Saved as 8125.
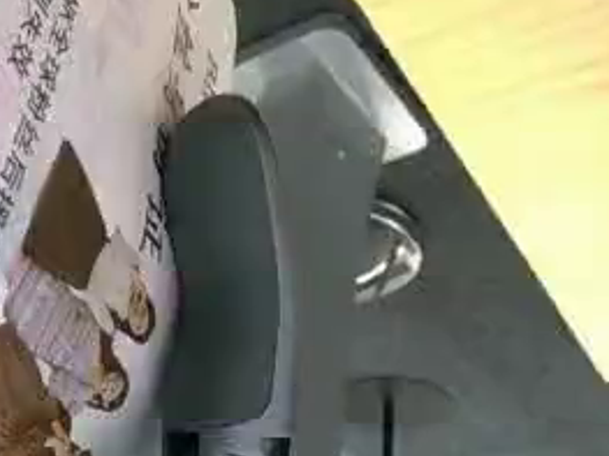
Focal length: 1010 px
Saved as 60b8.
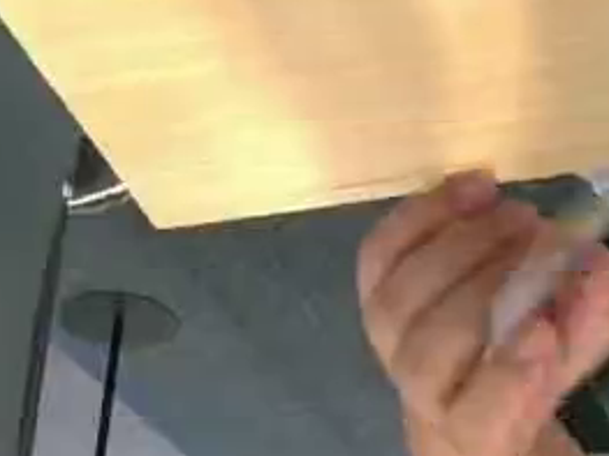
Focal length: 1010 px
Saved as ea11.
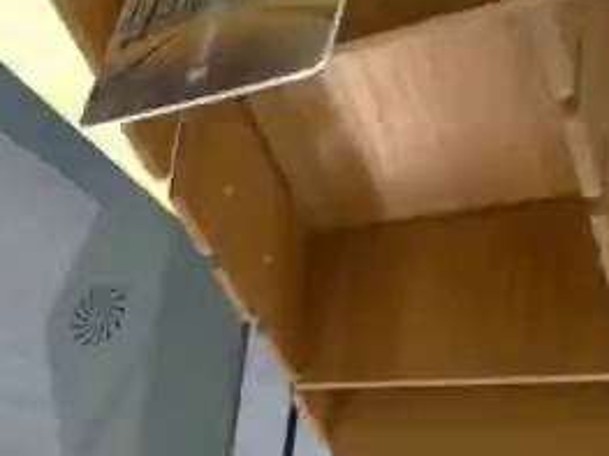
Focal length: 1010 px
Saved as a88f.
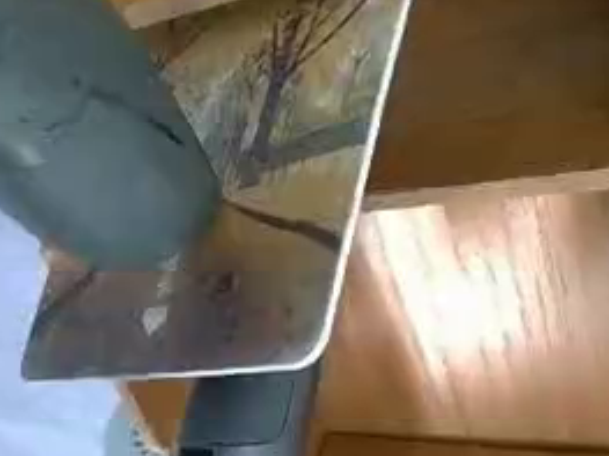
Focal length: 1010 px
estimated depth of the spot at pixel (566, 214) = 172 mm
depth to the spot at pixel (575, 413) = 196 mm
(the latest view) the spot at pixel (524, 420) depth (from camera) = 203 mm
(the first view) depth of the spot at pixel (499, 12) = 335 mm
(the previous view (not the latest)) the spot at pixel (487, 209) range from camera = 290 mm
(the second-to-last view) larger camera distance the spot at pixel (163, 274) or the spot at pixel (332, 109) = the spot at pixel (163, 274)
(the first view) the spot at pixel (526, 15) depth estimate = 336 mm
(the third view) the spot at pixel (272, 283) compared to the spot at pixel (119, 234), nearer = the spot at pixel (272, 283)
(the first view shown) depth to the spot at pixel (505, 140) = 386 mm
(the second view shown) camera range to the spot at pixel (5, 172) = 1274 mm
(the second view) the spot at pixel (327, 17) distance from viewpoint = 460 mm
